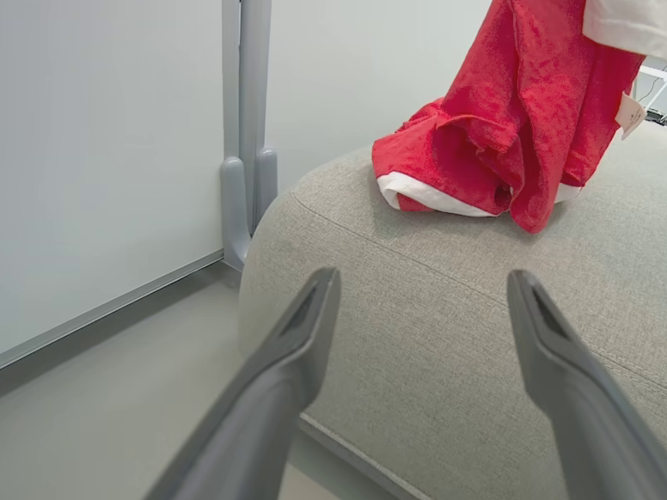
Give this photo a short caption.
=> Gripper facing red and white fabric on a grey seat
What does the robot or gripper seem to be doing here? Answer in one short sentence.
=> It seems to be handling or getting ready to pick up a piece of clothing.
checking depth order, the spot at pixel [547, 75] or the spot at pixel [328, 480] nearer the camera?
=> The spot at pixel [547, 75].
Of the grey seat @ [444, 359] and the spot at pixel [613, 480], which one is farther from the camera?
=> The grey seat @ [444, 359].
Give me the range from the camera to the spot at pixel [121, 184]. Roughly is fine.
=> Approximately 56 centimeters.
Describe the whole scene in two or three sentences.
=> A red and white piece of fabric, which looks like clothing, rests on a grey upholstered seat. Two dark grey gripper fingers reach in from the bottom of the view. Pale panels with a grey upright between them stand behind the seat, above a grey floor.
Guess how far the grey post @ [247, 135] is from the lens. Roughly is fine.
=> Approximately 68 centimeters.
